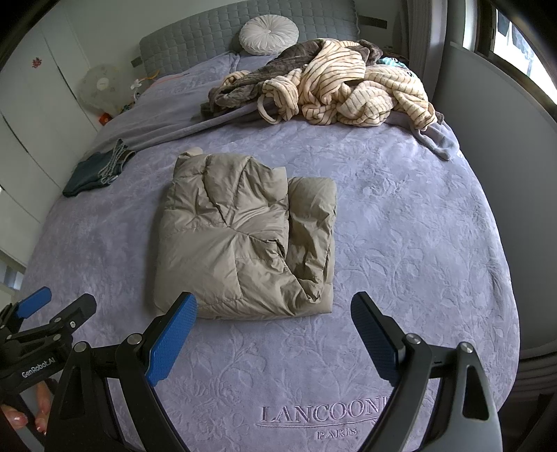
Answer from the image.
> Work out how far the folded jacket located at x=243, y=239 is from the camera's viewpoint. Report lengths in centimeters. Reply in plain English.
About 26.8cm.
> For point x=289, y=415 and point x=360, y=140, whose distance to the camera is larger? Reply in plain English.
Farther: point x=360, y=140
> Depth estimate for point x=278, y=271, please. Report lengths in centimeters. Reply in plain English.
Depth: 24.8cm.
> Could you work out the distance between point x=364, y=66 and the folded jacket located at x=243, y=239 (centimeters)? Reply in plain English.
About 67.8cm, straight-line.
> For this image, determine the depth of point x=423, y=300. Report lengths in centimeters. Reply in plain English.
About 27.6cm from the camera.
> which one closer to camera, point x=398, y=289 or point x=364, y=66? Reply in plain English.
That would be point x=398, y=289.
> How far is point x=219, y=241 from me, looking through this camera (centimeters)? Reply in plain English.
That's 27.1cm.
